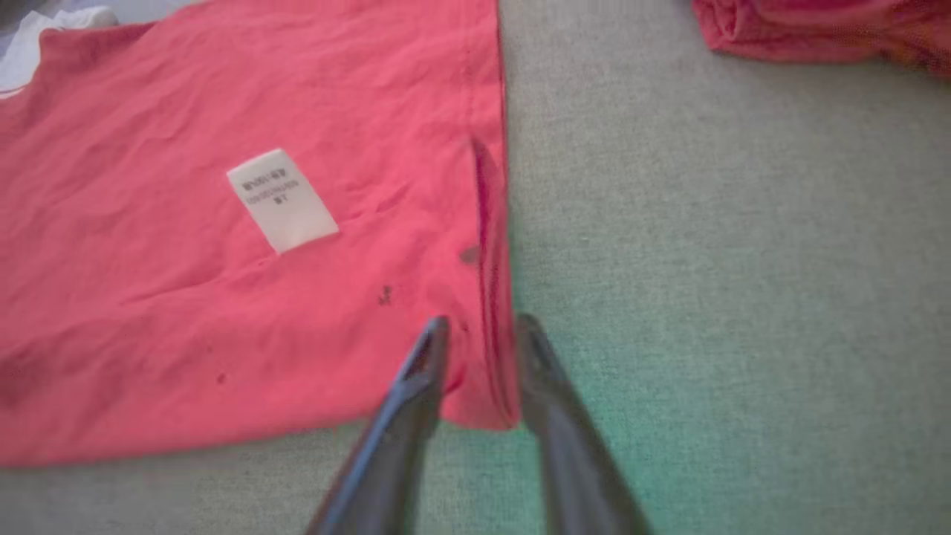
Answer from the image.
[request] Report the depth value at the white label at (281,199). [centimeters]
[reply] 12.4 centimeters
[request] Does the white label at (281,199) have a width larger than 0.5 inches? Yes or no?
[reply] yes
